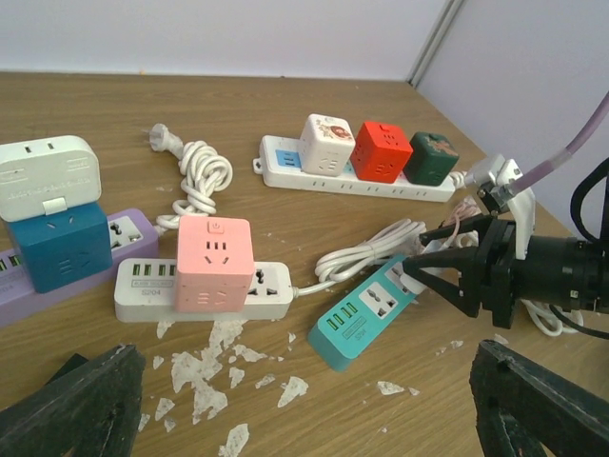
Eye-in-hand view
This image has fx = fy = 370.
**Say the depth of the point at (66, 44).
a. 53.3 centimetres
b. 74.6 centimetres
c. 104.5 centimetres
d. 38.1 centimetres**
a

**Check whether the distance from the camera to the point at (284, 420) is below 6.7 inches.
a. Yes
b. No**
b

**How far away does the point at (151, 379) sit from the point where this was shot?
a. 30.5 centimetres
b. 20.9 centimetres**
a

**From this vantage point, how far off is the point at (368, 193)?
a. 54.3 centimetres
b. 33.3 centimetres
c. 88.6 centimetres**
a

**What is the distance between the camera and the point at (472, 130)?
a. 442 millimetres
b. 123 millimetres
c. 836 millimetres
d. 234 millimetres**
c

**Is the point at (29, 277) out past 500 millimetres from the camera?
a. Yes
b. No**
b

